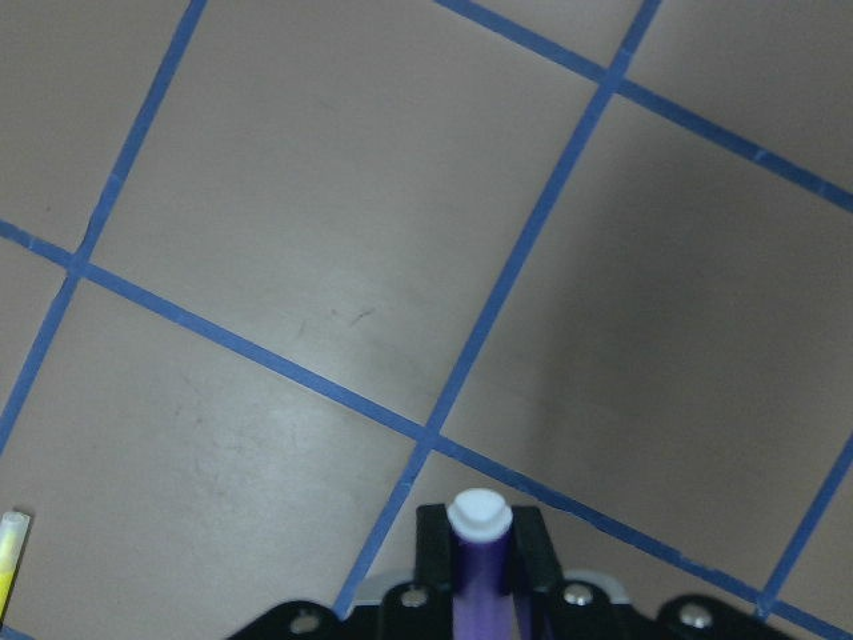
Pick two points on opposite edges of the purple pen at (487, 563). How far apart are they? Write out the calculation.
Real size: about 1.1 cm
Edges: (454, 564), (507, 563)
Size in the image = sqrt((507 - 454)^2 + (564 - 563)^2) = 53 px
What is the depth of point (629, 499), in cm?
38.6
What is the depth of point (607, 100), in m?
0.37
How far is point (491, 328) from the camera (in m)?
0.38
